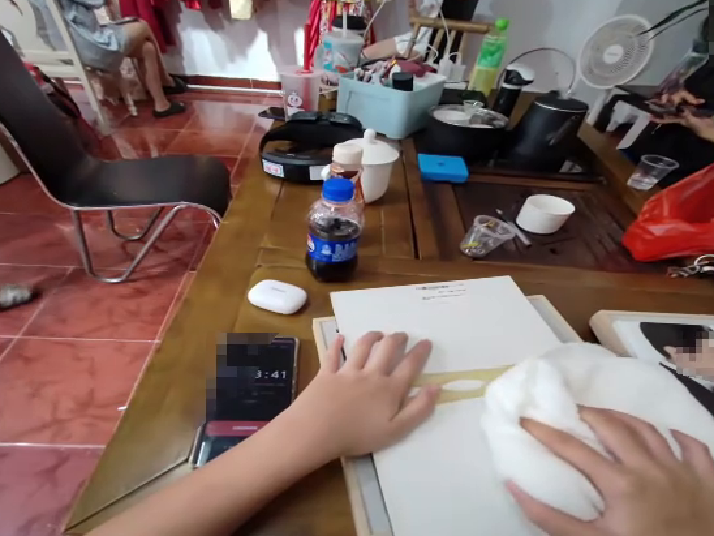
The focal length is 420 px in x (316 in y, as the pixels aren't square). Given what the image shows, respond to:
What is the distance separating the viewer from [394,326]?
0.397 m

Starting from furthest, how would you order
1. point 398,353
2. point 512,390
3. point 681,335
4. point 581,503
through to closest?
point 681,335
point 398,353
point 512,390
point 581,503

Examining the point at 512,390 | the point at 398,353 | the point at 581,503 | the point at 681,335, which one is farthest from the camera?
the point at 681,335

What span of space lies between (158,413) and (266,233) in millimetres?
351

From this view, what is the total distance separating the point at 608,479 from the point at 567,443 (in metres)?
0.031

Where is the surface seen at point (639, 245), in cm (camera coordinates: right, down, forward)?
(44.9, -4.2, 69.4)

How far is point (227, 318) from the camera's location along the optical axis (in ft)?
1.483

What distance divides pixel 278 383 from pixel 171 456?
11.5cm

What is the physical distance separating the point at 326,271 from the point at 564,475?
1.156ft

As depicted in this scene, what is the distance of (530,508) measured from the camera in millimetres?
224

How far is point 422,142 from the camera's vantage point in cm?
98.5

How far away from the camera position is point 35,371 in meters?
1.160

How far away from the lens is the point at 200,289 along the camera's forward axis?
1.603 ft

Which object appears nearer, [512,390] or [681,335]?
[512,390]

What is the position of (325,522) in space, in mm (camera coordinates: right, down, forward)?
(-23, 244, 269)

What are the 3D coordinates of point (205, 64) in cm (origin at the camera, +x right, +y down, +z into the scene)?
(-113.9, -198.1, 339.6)

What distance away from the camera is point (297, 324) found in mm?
450

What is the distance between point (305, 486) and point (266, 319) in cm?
22.8

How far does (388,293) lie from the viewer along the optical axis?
44.0 centimetres

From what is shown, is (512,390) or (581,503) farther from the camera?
(512,390)

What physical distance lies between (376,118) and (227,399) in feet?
2.706

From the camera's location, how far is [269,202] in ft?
2.220
